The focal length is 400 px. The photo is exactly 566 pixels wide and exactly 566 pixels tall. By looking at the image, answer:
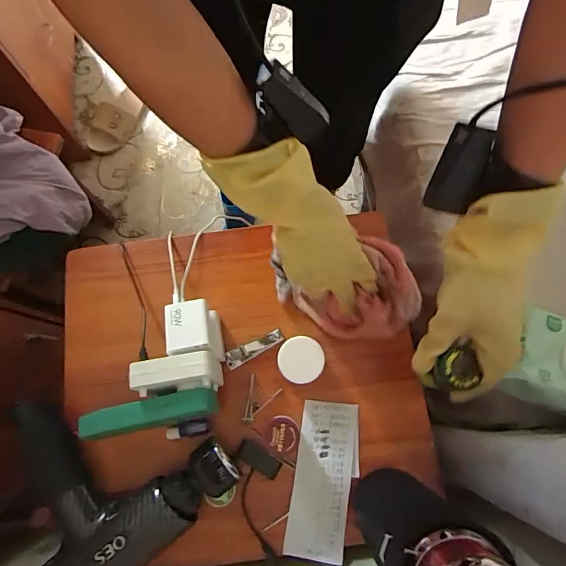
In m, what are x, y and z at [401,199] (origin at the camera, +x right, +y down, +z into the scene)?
(0.195, -0.138, 0.656)

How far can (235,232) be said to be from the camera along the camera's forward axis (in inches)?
21.59

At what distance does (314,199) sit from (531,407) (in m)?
0.387

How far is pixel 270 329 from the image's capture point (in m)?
0.511

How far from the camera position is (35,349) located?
0.708 m

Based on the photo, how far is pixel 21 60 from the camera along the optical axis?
0.876m

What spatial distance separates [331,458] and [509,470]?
0.602 feet

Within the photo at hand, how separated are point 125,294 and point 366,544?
0.425 metres

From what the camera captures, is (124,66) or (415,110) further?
(415,110)

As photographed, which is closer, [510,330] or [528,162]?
[528,162]

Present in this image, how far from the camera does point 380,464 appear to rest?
0.471m

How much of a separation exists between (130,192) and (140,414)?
2.816 feet

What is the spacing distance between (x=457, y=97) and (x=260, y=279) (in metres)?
0.451

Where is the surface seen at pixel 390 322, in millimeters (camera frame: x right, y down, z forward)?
(133, 49, 491)

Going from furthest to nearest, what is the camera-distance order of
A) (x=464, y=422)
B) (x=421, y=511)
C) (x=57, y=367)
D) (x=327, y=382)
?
(x=57, y=367) > (x=464, y=422) > (x=327, y=382) > (x=421, y=511)

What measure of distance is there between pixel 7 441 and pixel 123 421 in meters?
0.355

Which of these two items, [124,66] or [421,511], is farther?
[421,511]

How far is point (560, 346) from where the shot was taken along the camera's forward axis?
18.47 inches

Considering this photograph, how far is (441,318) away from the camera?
367 millimetres

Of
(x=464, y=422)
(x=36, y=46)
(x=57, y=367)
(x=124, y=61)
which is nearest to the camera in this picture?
(x=124, y=61)

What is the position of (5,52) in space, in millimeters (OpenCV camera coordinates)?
(-567, -470, 815)

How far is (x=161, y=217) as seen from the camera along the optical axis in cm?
113.2

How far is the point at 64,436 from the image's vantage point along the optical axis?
2.350ft
